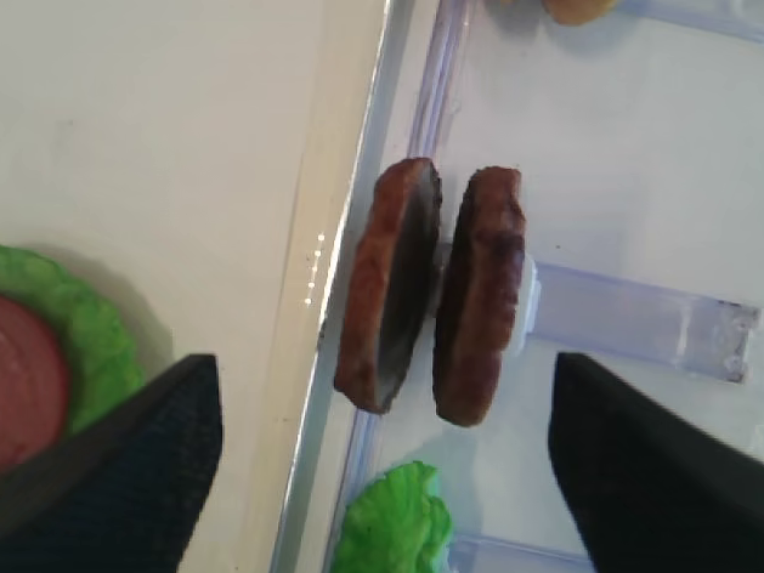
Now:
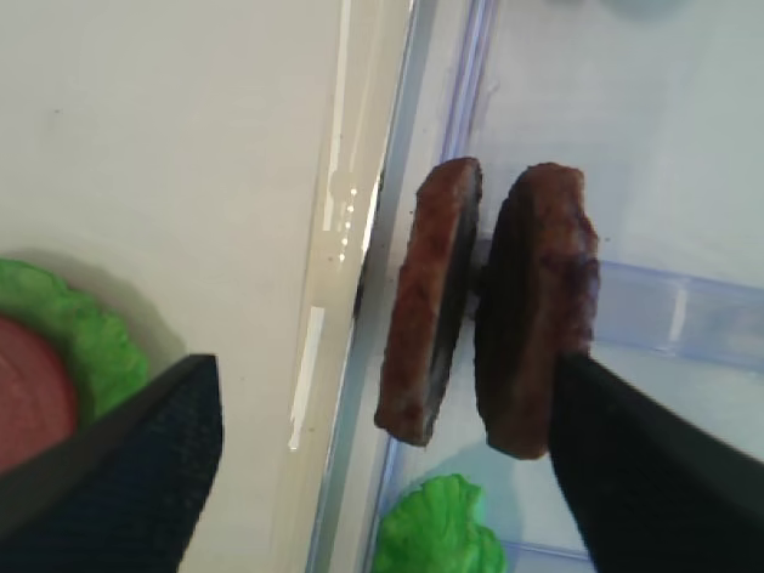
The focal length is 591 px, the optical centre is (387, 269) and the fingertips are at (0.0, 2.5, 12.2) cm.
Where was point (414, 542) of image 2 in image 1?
[378, 530]
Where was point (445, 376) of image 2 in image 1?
[405, 361]
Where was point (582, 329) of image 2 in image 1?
[508, 294]
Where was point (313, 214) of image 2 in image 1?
[293, 219]
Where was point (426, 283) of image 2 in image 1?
[378, 255]
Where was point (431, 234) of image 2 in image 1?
[384, 215]
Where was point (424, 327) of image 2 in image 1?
[375, 292]
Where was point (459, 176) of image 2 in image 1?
[411, 168]
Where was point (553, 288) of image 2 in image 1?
[484, 259]
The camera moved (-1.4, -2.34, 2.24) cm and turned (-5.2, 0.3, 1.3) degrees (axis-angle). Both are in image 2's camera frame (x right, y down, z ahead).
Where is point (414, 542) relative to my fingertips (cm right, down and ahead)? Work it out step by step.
Match in image 1: (378, 530)
Lens distortion: small
With the camera's turn undone = (378, 530) rotated by (5.2, -0.3, -1.3) degrees = (380, 468)
Shift in y = 468 - 542 = -74 px
Pixels from centre = 468 - 269 = 199 px
Depth = (focal length · move down - pixels from centre · move ahead) / shift = (591 · (-2.34) - 199 · 2.24) / (-74) = (-1382.94 - 445.76) / (-74) = -1828.7 / (-74) = 24.7 cm
Right of the camera = (x - centre x) · depth / focal length = (414 - 387) · 24.7 / 591 = 1.1 cm
Down from the camera = (y - centre y) · depth / focal length = (542 - 269) · 24.7 / 591 = 11.4 cm
Offset = (right, down, depth) - fingertips = (1.1, 11.4, 24.7) - (0.0, 2.5, 12.2) = (1.1, 8.9, 12.5) cm
Is that point where the fingertips would close? no
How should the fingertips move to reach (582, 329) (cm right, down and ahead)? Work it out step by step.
Match in image 1: (508, 294)
Lens distortion: small
With the camera's turn undone = (508, 294) rotated by (5.2, -0.3, -1.3) degrees = (505, 238)
Shift in y = 238 - 329 = -91 px
Pixels from centre = 238 - 269 = -31 px
Depth = (focal length · move down - pixels from centre · move ahead) / shift = (591 · (-2.34) - (-31) · 2.24) / (-91) = (-1382.94 - (-69.44)) / (-91) = -1313.5 / (-91) = 14.4 cm
Right of the camera = (x - centre x) · depth / focal length = (582 - 387) · 14.4 / 591 = 4.8 cm
Down from the camera = (y - centre y) · depth / focal length = (329 - 269) · 14.4 / 591 = 1.5 cm
Offset = (right, down, depth) - fingertips = (4.8, 1.5, 14.4) - (0.0, 2.5, 12.2) = (4.8, -1.0, 2.2) cm
Is that point where the fingertips would close? no
